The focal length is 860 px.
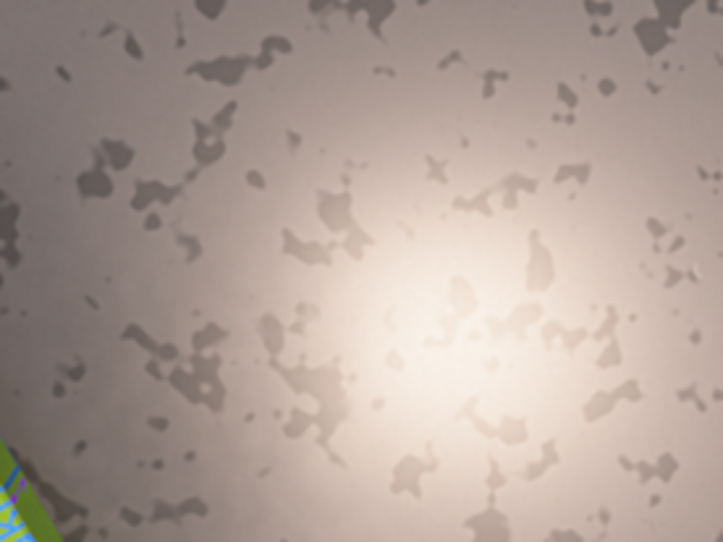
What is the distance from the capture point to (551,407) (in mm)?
202

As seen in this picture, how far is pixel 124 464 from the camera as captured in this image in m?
0.18

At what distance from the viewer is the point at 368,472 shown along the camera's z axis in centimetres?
19.1

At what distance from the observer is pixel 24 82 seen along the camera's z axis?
0.567 ft

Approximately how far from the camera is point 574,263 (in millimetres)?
204

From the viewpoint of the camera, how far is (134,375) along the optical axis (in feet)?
0.58

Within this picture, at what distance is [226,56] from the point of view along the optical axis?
18.4 cm
